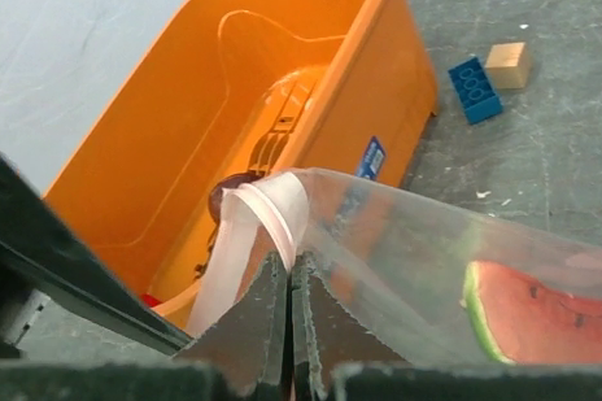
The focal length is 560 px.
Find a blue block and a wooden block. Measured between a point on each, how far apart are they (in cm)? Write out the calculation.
Blue block: pixel (480, 103), depth ≈ 49.5 cm
Wooden block: pixel (507, 66), depth ≈ 49.1 cm
Gap across the image ≈ 3.9 cm
Depth gap = 49.5 - 49.1 = 0.4 cm
Distance = √(gap across the image² + depth gap²) = √(3.9² + 0.4²) = 3.9 cm
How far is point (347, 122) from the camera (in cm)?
40.6
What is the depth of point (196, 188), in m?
0.62
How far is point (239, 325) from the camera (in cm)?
9.4
